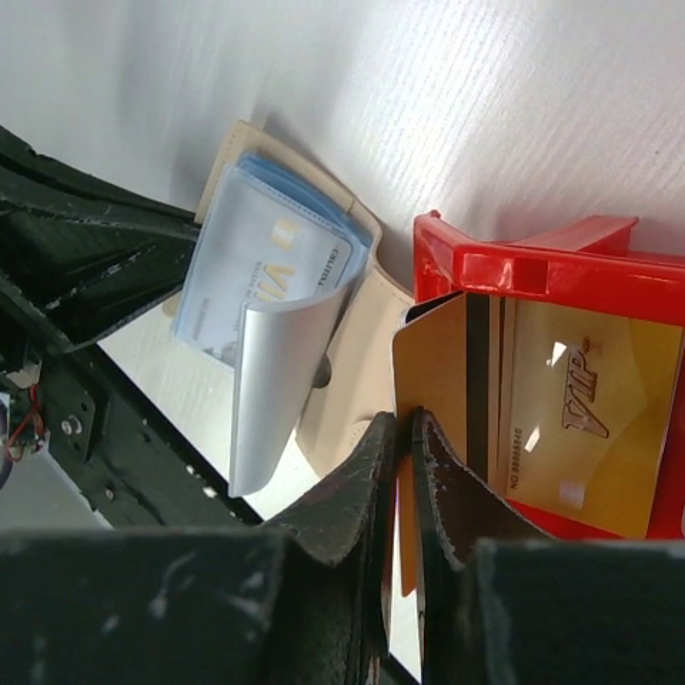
Along the tool axis, the gold VIP card at (592, 414) sits beyond the tool tip by 0.8 inches.
The gripper's remaining advance to be level with the card holder at (351, 377) is 2.6 inches.
To grasp the gold VIP card at (592, 414), the jaws have to slide right.
The gold-orange card at (443, 358) appears at a camera distance of 5.5 inches.
With respect to the gripper tips, the lateral displacement of the card holder at (351, 377) is 1.0 inches to the left.
